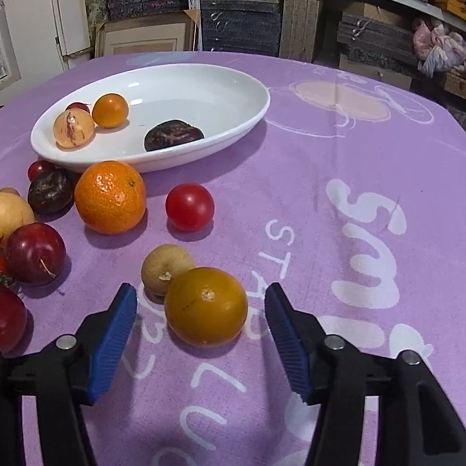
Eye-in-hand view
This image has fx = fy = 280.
Were this image turned on its side counterclockwise, would the dark wrinkled fruit at pixel (x=174, y=136) be shown below or above the streaked pale fruit at pixel (x=73, y=128)? Answer in JSON.
=> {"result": "above"}
Pushing it toward the image centre, which direction does the streaked pale fruit at pixel (x=73, y=128) go: left or right? Answer in JSON.
=> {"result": "right"}
With 12 o'clock as straight ahead, which is closer to the direction of the yellow-orange tomato at pixel (x=110, y=109) for a viewer in front of the camera looking back at it: 3 o'clock or 9 o'clock? Answer in JSON.
=> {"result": "3 o'clock"}
Viewed upside down, would the small tan fruit at pixel (x=166, y=269) look lower in the photo than the dark wrinkled fruit at pixel (x=174, y=136)? Answer in JSON.
=> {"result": "no"}
In an unmirrored copy of the camera image, which side of the red tomato at pixel (x=190, y=207) would the yellow-orange tomato at pixel (x=110, y=109) appear on: left or right? Answer in JSON.
=> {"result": "left"}
